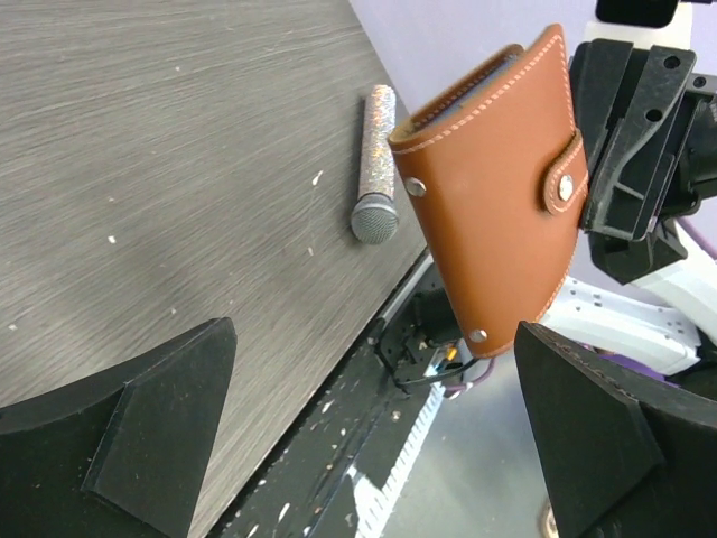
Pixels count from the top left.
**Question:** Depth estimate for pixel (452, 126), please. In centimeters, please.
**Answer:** The camera is 14.1 centimeters from pixel (452, 126).

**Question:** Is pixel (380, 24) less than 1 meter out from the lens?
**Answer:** Yes

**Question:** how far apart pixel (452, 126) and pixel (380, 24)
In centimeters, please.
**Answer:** Around 65.5 centimeters, point to point.

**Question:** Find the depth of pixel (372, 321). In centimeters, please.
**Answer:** 53.0 centimeters from the camera.

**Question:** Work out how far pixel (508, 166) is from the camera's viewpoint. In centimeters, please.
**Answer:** That's 15.9 centimeters.

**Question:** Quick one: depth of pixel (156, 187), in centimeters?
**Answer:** Maybe 36.6 centimeters.

